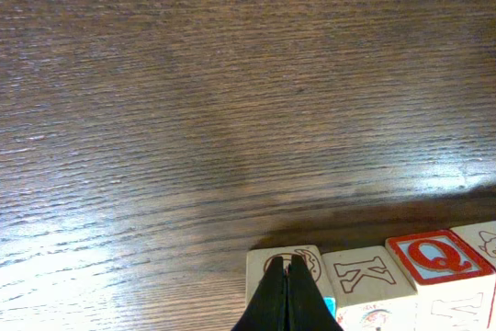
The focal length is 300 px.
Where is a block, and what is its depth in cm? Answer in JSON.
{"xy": [372, 286], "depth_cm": 10.8}
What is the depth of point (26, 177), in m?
0.106
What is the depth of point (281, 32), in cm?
10.0
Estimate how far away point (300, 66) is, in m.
0.104
